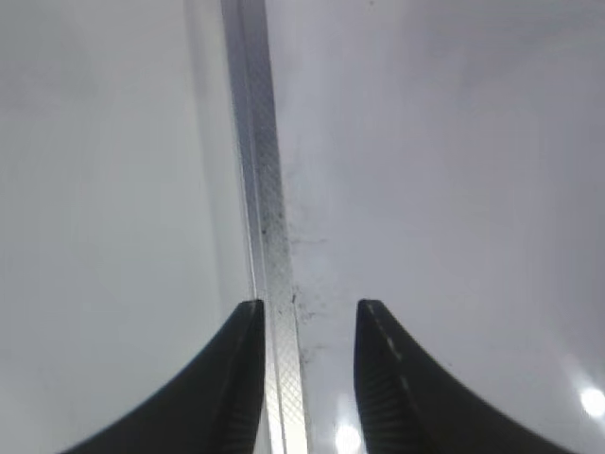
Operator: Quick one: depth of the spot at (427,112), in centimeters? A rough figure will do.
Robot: 20 centimetres
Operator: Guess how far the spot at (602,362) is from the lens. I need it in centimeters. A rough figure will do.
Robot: 22 centimetres
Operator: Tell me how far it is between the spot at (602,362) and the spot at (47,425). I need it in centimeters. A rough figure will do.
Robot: 26 centimetres
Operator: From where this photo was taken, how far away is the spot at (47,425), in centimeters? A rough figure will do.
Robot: 21 centimetres
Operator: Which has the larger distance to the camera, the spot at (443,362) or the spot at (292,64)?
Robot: The spot at (443,362)
